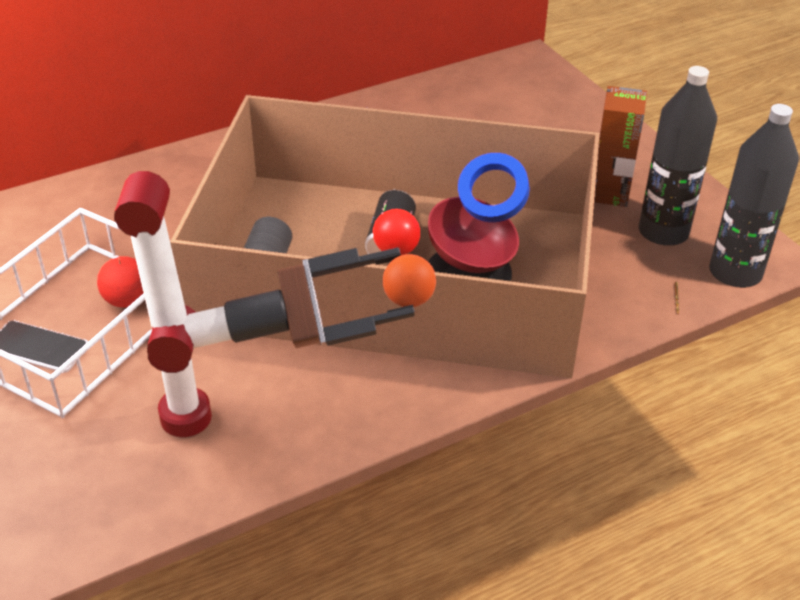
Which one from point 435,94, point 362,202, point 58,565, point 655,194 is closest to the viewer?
point 58,565

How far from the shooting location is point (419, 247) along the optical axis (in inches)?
73.49

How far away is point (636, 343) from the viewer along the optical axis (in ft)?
5.602

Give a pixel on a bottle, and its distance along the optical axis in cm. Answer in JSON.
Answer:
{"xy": [755, 202], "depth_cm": 169.0}

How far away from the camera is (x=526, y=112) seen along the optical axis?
2178 mm

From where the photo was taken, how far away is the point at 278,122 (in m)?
1.919

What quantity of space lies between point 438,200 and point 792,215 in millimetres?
1405

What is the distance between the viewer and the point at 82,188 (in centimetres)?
198.3

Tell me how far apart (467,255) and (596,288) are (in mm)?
216

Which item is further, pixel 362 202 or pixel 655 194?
pixel 362 202

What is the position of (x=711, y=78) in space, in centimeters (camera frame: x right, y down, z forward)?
(97.3, -69.2, 347.4)

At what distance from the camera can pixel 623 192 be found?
76.31 inches

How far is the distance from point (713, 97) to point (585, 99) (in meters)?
1.336

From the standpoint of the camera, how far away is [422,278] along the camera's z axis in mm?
1365

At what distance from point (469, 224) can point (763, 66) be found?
2065 mm

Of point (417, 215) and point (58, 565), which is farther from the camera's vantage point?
point (417, 215)

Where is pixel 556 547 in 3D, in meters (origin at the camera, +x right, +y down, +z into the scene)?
(0.307, 0.486, 2.184)

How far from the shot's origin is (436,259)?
1.825 m
